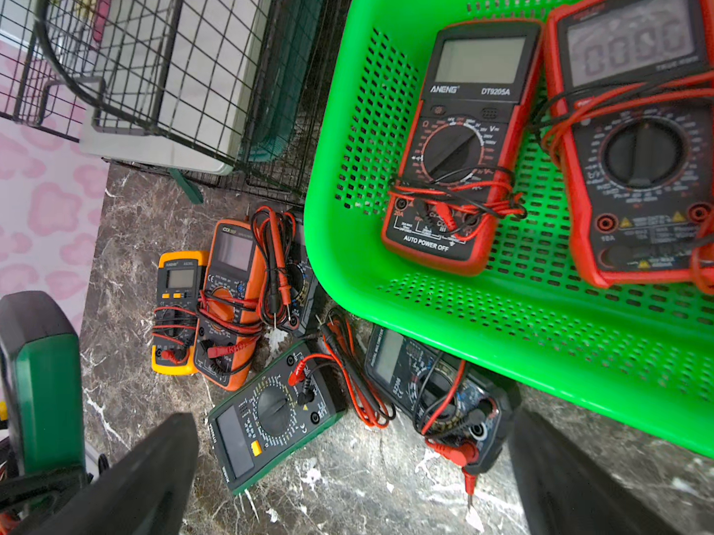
How should I move — left/right, up/down — so the gripper aims at the red ANENG multimeter located at 647,158? Answer in a sentence. -> Centering the claw on the red ANENG multimeter located at 647,158 means moving it 16.4 centimetres right and 4.4 centimetres up.
The gripper tips — how far from the bright green basket located at 647,354? Answer in a sentence. -> Distance from the claw tips to the bright green basket located at 647,354 is estimated at 19.2 centimetres.
What's the horizontal offset of the orange-framed multimeter located at 182,267 from the tool tip in this view? Answer in a sentence. -> Compared with the fingertips, the orange-framed multimeter located at 182,267 sits off to the side by 21.7 centimetres left.
Distance from the jaw tips to the orange-framed multimeter located at 182,267 along the approach axis? Answer in a sentence. -> In the gripper's forward direction, the gap from the tips to the orange-framed multimeter located at 182,267 measures 30.0 centimetres.
